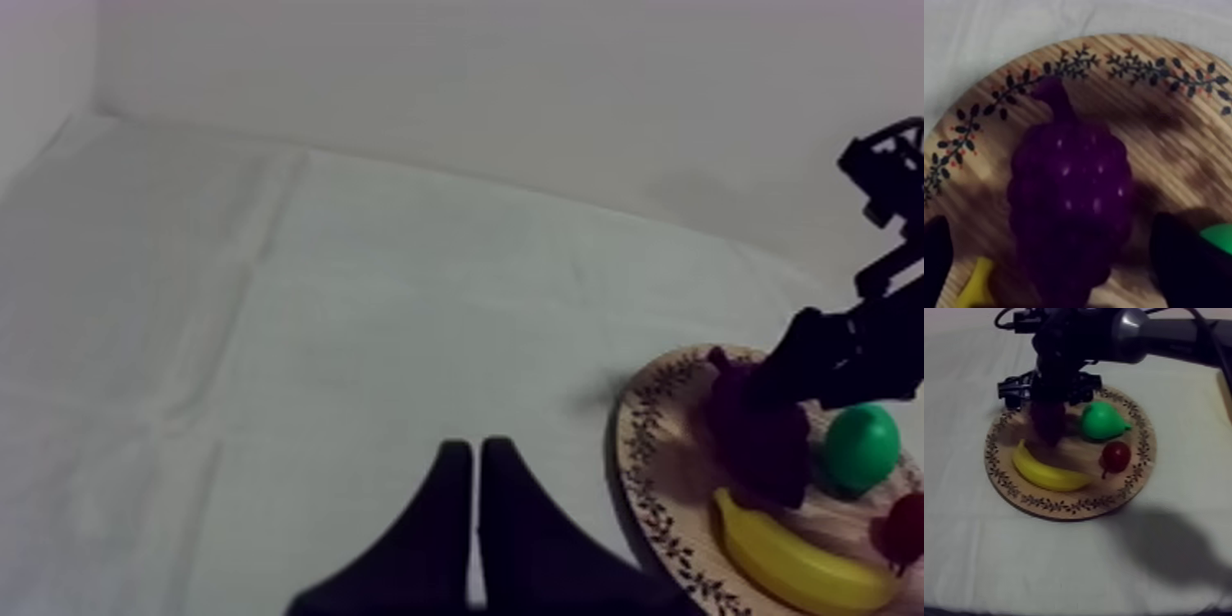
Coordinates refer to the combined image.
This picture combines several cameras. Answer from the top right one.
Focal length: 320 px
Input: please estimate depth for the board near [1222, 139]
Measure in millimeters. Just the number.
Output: 182
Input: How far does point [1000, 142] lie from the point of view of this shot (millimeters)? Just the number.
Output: 189
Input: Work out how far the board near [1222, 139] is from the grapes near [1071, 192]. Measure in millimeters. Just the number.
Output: 104
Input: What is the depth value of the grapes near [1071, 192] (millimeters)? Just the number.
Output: 142
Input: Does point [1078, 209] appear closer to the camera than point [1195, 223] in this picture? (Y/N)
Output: Y
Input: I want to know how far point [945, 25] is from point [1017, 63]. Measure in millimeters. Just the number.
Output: 70
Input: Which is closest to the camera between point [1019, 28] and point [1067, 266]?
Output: point [1067, 266]
